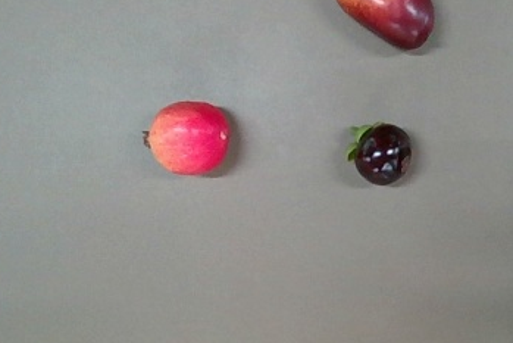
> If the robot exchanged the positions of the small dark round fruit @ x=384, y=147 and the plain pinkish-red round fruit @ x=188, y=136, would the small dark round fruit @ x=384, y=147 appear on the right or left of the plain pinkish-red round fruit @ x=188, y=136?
Left
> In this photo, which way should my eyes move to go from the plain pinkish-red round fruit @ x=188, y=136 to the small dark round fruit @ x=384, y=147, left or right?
Right
